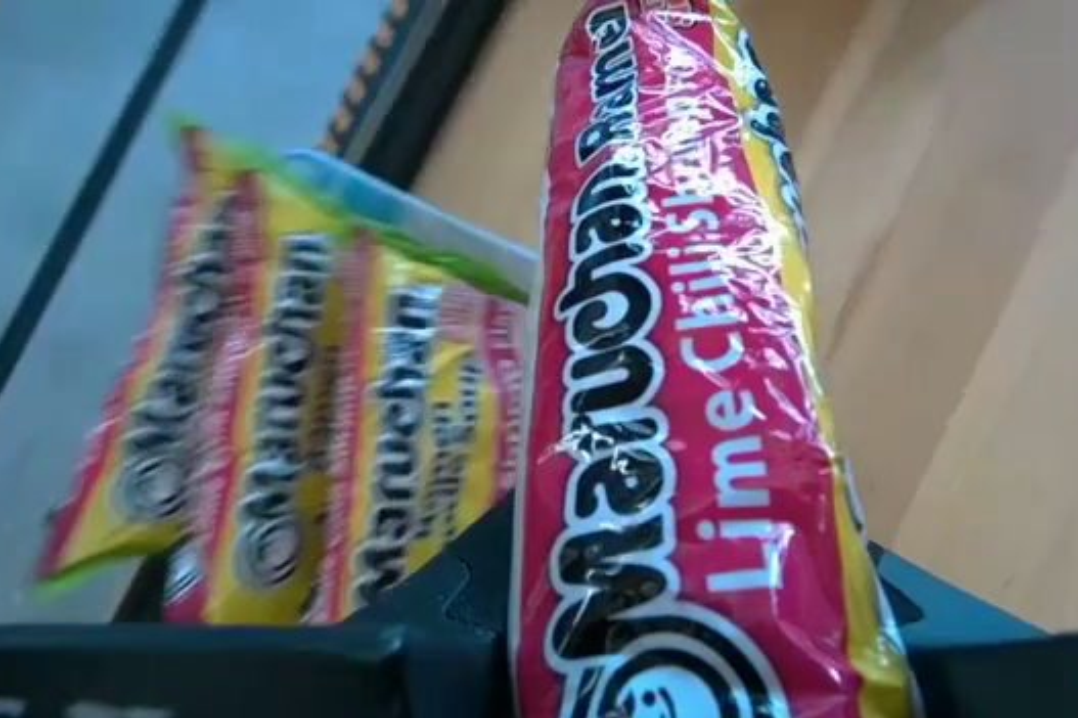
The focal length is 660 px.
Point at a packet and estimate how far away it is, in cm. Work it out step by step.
Location: (119, 520)
Edge pixels: (104, 561), (228, 184)
Size in pixels = sqrt((228 - 104)**2 + (561 - 184)**2) = 397 px
Actual size ~ 11.0 cm
Distance from the camera = focal length * actual size / size in pixels = 660 * 11.0 / 397 = 18.3 cm
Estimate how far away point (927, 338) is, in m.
0.249
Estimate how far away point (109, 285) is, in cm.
134.0
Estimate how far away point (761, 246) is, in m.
0.074
